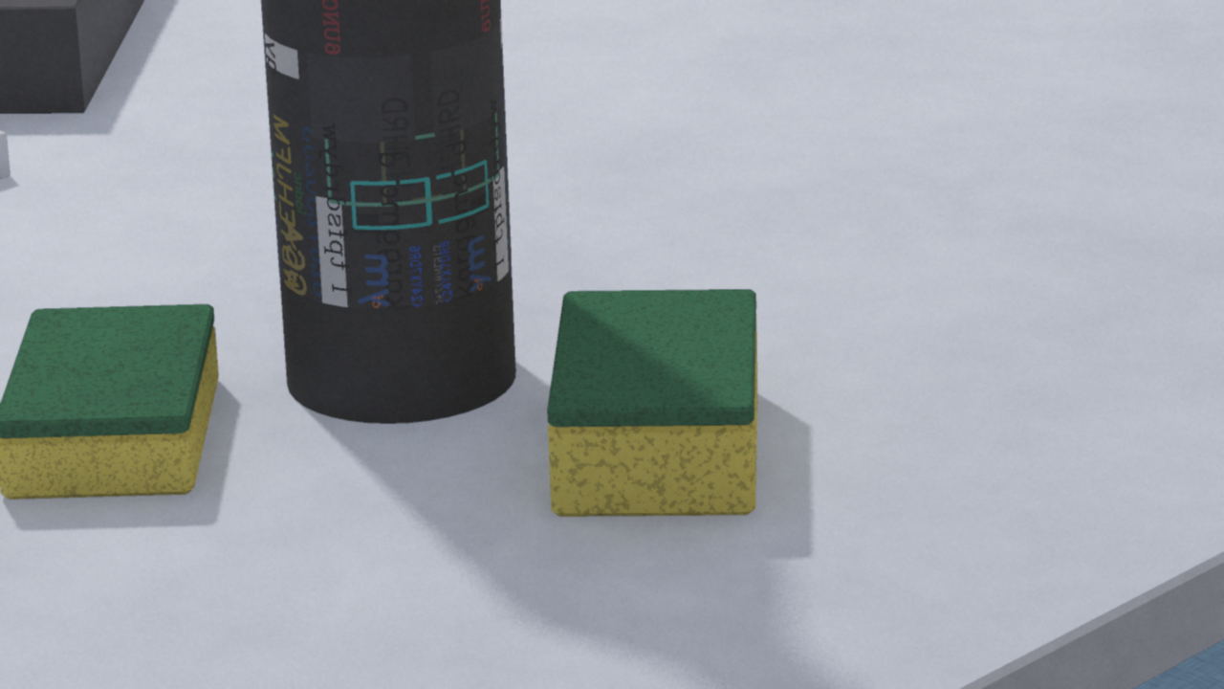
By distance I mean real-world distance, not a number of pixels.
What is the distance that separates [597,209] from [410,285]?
20.2cm

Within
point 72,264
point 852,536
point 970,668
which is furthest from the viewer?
point 72,264

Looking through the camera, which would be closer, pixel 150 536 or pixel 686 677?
pixel 686 677

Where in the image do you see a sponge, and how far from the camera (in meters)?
(654,404), 1.174 meters

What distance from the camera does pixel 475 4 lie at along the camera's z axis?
121.7 cm

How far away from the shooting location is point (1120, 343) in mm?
1300

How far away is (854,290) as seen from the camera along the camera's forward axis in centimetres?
134.9

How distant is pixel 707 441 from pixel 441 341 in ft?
0.379

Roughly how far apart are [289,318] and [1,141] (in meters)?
0.251

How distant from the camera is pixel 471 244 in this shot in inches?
48.95

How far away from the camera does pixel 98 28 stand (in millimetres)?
1570

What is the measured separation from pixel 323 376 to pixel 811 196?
0.821ft

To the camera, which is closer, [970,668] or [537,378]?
[970,668]

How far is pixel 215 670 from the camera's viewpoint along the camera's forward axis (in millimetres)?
1102

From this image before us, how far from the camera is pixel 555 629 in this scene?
3.673 feet

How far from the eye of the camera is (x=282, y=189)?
4.088ft

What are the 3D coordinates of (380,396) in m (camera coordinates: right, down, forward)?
(-0.074, 0.017, 1.253)

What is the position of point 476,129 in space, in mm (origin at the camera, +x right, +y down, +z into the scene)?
(-43, -68, 1232)
